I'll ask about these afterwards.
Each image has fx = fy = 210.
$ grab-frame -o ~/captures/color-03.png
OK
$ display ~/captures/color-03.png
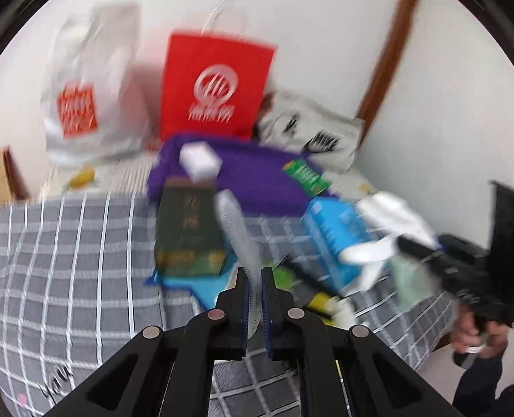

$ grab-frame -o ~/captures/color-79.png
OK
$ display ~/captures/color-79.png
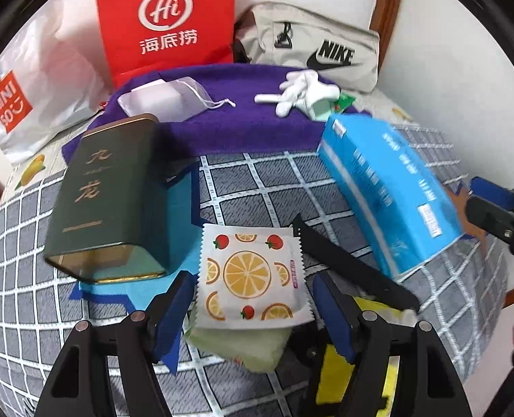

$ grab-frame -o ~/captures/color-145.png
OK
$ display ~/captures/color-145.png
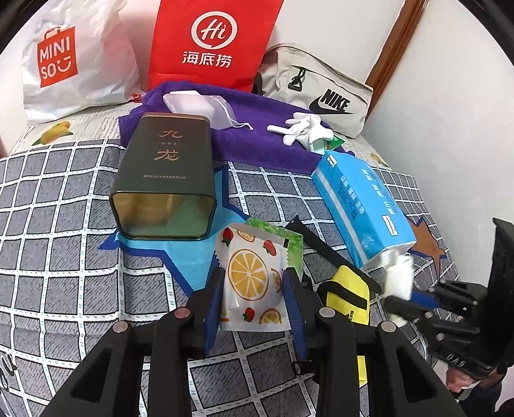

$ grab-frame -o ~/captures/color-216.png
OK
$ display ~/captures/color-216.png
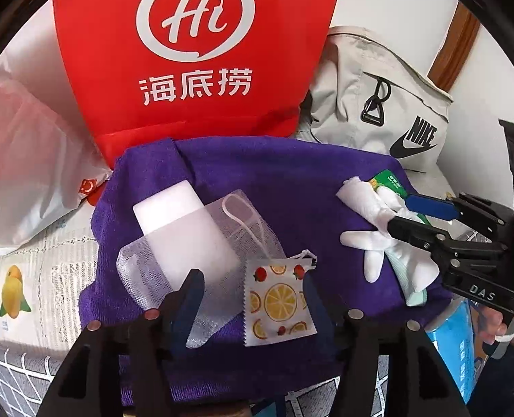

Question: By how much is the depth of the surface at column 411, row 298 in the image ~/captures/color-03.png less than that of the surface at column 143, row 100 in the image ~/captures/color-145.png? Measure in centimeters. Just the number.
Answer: 11.8

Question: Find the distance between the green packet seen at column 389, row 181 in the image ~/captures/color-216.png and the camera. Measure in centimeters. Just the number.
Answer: 22.4

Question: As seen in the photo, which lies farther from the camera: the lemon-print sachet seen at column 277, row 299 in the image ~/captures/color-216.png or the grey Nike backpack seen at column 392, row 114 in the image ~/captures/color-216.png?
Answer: grey Nike backpack

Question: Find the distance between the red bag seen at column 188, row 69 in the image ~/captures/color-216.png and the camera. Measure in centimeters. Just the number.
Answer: 13.4

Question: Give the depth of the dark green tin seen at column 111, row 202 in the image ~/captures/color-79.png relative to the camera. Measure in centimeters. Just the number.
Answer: 9.5

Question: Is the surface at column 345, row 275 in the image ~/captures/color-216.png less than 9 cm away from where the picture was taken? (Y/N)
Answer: N

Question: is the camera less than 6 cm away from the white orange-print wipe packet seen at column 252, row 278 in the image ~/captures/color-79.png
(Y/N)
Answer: N

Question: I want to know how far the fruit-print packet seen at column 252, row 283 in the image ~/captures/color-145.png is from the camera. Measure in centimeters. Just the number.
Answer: 10.6

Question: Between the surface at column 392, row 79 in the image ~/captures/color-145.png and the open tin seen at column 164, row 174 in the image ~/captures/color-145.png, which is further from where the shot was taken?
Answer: surface at column 392, row 79 in the image ~/captures/color-145.png

